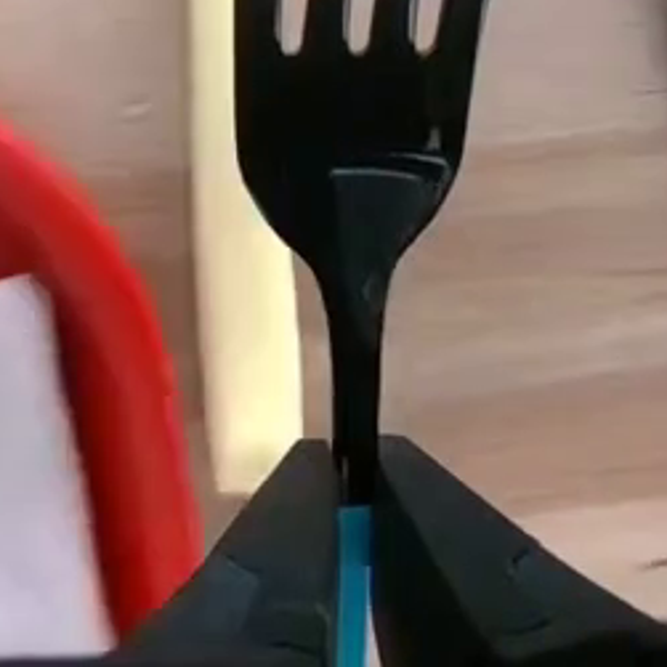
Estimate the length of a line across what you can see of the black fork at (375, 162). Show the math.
Physical size ≈ 2.4 cm
Opposite edges: (237, 137), (451, 177)
Apparent size = √((451 − 237)² + (177 − 137)²) = 218 px
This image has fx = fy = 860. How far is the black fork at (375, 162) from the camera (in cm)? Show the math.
Distance from the camera = focal length × physical size ÷ apparent size = 860 × 2.4 ÷ 218 = 9.5 cm
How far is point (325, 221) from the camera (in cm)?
9.7
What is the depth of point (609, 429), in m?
0.189
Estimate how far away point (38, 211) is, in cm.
14.1
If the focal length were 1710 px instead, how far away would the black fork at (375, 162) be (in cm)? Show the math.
Distance from the camera = focal length × physical size ÷ apparent size = 1710 × 2.4 ÷ 218 = 18.8 cm
